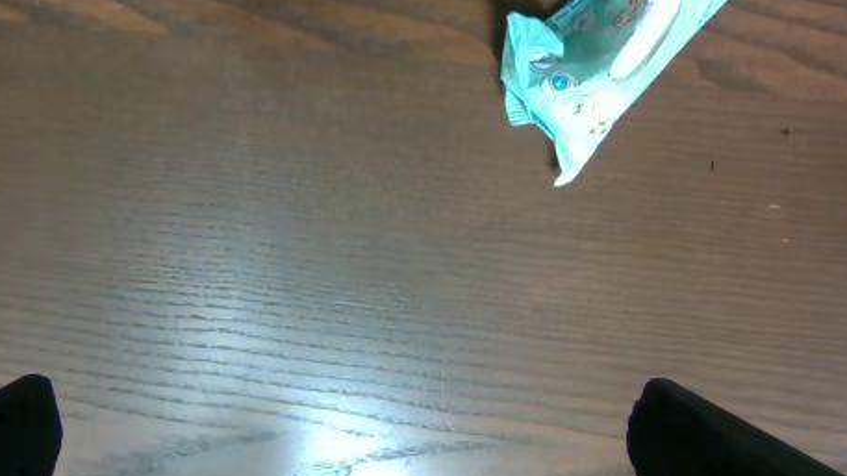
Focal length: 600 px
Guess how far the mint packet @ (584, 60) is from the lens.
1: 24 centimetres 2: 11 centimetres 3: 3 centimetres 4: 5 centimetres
1
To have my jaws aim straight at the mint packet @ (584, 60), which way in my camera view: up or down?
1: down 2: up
2
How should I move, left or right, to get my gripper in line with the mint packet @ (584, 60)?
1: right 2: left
1
